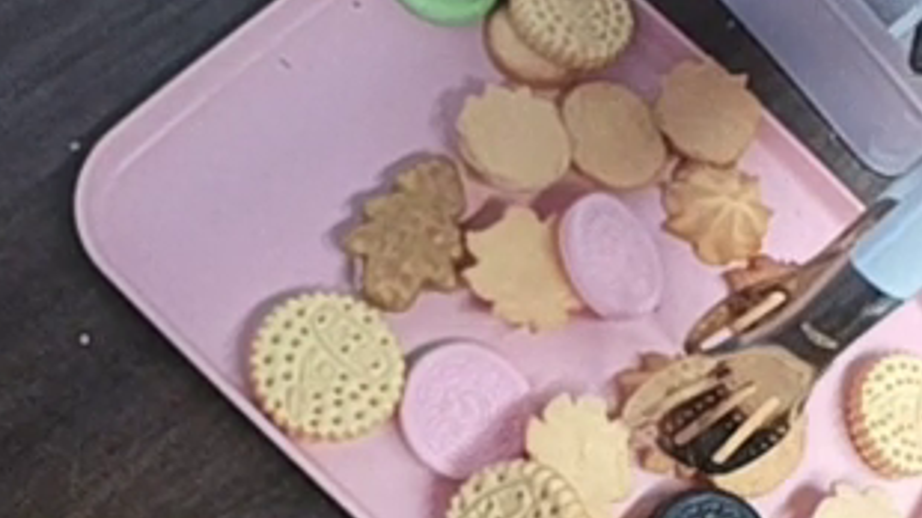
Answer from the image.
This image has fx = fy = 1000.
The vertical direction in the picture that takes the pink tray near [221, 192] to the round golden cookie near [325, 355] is down.
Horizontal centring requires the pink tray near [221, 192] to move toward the right.
